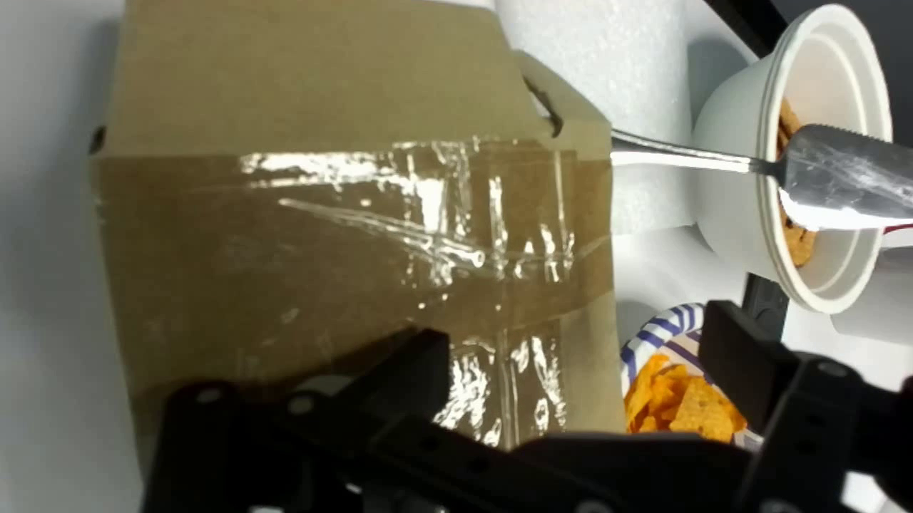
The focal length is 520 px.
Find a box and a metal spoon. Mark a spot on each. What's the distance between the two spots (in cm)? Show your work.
Box: pixel (321, 235), depth: about 11.7 cm
Metal spoon: pixel (842, 174), depth: about 16.7 cm
Difference across the image: about 15.4 cm
Depth difference = 16.7 - 11.7 = 5.0 cm
Distance = sqrt(difference across the image^2 + depth difference^2) = sqrt(15.4^2 + 5.0^2) = 16.2 cm
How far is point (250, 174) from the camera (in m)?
0.107
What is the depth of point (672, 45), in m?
0.253
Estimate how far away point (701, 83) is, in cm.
28.2
